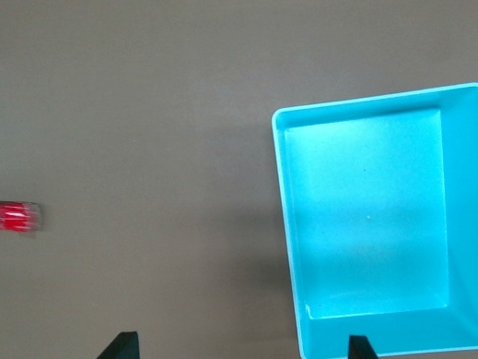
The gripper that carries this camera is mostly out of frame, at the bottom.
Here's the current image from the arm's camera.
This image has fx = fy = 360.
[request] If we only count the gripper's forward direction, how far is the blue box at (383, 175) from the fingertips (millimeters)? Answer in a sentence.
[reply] Depth-wise, along the approach, the blue box at (383, 175) lies in front of the fingers by 359 millimeters.
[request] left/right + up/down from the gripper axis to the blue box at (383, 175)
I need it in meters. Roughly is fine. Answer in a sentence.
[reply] In the end effector's frame, pointing the fingers straight at the blue box at (383, 175) calls for a shift of 0.18 meters right and 0.07 meters up.
